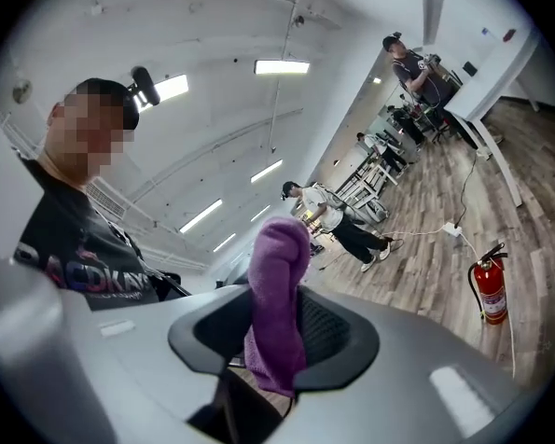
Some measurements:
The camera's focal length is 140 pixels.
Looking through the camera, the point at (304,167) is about 5.23 meters away.
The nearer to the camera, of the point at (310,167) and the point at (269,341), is the point at (269,341).
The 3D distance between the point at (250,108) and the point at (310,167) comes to 3.16 meters.
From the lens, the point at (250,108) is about 2.43 meters away.
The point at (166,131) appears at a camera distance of 1.63 meters.
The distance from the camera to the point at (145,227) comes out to 2.51 meters.
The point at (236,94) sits 1.95 meters from the camera.
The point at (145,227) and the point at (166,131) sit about 2.16 meters from each other.
